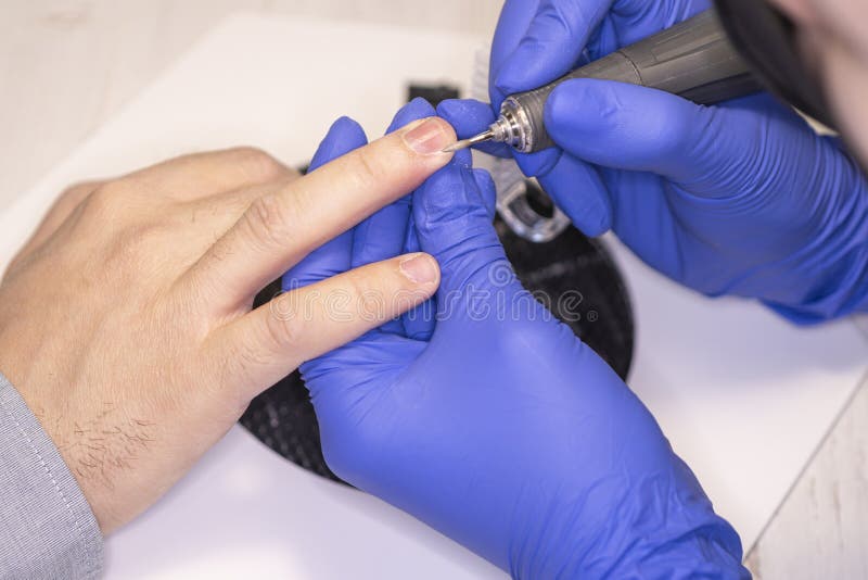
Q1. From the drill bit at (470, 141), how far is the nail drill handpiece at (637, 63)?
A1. 1.9 inches

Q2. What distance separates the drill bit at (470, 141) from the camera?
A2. 11.8 inches

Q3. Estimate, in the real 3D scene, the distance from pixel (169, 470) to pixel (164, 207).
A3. 3.1 inches

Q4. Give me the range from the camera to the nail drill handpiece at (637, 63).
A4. 12.0 inches

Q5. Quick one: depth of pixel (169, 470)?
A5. 12.3 inches

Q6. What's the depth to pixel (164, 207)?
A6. 13.4 inches

